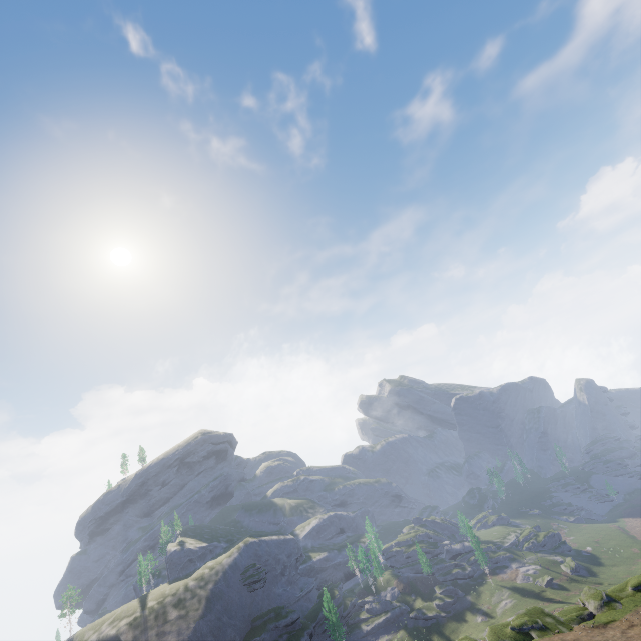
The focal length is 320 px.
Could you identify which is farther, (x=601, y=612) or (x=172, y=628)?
(x=172, y=628)

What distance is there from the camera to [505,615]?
246ft

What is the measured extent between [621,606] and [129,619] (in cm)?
10022

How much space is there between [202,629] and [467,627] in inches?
2492

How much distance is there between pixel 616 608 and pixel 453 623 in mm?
50516

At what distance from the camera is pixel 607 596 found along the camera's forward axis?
4644 centimetres

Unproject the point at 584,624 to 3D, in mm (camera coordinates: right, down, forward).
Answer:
(35022, 40338, 42531)

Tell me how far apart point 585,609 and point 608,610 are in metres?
2.99

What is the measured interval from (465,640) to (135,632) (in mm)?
75920

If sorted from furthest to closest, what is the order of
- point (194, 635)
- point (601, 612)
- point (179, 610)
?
point (179, 610)
point (194, 635)
point (601, 612)

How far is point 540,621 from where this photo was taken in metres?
43.4

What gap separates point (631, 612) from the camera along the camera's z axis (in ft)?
141

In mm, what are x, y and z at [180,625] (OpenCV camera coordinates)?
(-33240, 72557, 76250)

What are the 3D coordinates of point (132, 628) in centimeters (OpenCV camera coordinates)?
(-4453, 7303, 7600)

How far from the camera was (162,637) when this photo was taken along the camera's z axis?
7400 cm

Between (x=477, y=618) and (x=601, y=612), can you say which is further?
(x=477, y=618)

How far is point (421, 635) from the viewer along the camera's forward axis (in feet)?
260

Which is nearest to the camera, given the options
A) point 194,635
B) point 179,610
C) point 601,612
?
point 601,612

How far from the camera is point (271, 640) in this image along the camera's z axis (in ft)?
252

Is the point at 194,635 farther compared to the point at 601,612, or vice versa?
the point at 194,635

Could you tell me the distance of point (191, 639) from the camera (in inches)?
2906

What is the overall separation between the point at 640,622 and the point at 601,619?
419 centimetres

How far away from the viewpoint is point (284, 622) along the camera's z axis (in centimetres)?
7869
